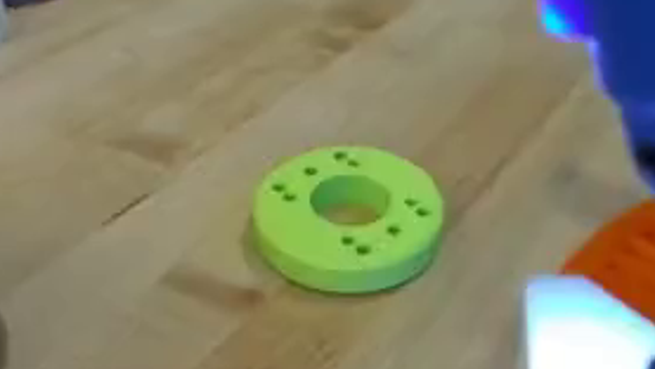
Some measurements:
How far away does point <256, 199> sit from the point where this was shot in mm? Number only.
409

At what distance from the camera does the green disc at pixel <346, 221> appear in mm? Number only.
420

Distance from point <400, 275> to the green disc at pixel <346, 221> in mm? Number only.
48

